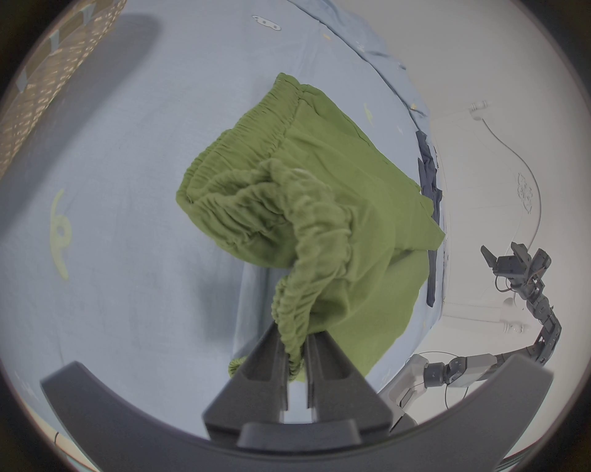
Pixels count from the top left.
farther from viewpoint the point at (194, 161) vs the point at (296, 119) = point at (296, 119)
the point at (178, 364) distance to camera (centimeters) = 7.4
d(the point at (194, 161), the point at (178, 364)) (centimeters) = 13.8
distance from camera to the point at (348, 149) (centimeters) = 16.3
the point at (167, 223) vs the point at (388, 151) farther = point at (388, 151)
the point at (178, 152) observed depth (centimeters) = 8.3
